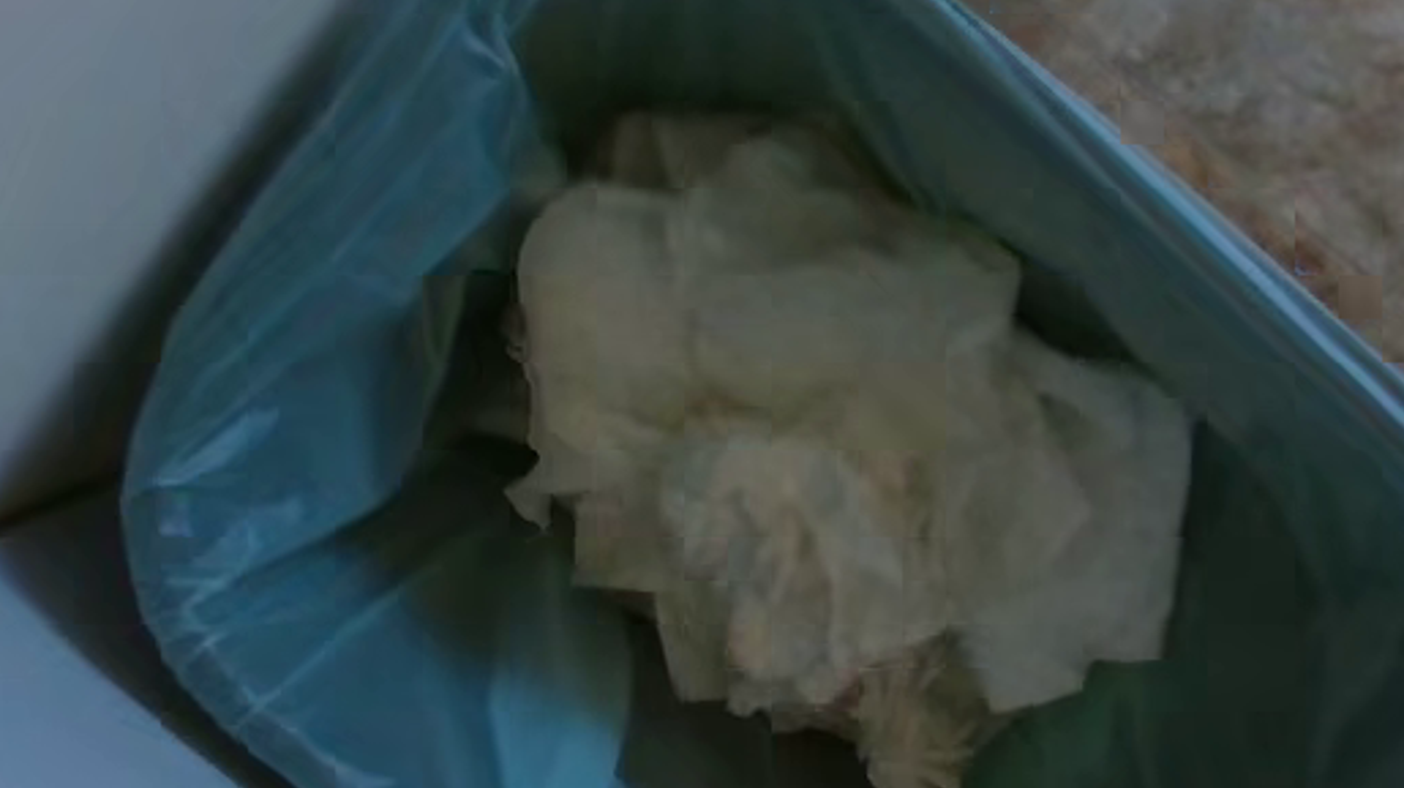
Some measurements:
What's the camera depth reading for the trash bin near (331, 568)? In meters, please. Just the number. 0.501
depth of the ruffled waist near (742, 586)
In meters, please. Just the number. ruffled waist not visible
